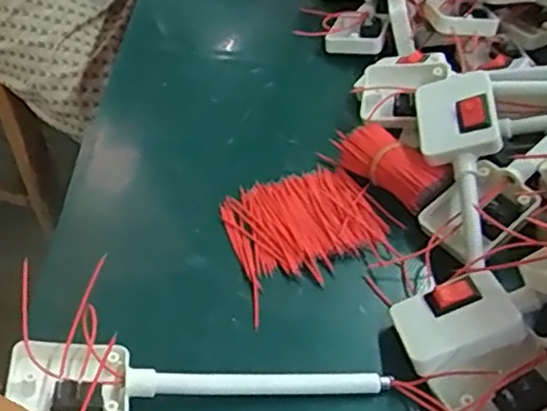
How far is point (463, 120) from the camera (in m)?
0.33
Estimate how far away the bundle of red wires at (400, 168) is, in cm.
35.8
